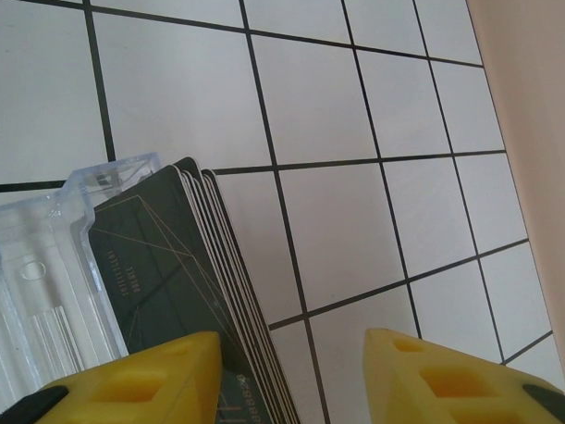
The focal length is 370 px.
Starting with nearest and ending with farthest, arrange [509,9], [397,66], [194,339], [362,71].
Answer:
[194,339], [362,71], [397,66], [509,9]

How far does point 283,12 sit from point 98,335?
248 mm

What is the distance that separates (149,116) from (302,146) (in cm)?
10.5

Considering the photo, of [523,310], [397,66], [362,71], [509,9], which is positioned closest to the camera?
[362,71]

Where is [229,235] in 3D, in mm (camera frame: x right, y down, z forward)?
(-14, 6, 96)

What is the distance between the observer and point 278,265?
233 mm

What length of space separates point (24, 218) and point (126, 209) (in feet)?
0.347

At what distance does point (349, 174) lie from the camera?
277mm

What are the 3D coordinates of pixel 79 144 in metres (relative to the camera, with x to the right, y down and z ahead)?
(-0.105, -0.035, 0.188)

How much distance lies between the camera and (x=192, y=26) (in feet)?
0.767

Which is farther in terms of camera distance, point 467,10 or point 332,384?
point 467,10

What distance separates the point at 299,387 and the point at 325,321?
0.144ft

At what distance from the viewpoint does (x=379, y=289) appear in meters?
0.272

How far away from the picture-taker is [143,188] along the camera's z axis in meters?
0.096

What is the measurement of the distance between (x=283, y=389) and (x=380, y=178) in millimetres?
225

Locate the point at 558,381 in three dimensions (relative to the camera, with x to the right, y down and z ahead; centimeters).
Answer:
(28.2, 17.4, 36.7)

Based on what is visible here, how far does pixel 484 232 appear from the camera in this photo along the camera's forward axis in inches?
13.83

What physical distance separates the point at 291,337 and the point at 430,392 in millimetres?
175

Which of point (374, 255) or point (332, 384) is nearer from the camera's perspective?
point (332, 384)

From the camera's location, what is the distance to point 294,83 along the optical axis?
0.267 metres

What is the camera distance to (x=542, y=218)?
394 mm

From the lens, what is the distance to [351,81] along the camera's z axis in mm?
298

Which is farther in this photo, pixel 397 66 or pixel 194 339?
pixel 397 66
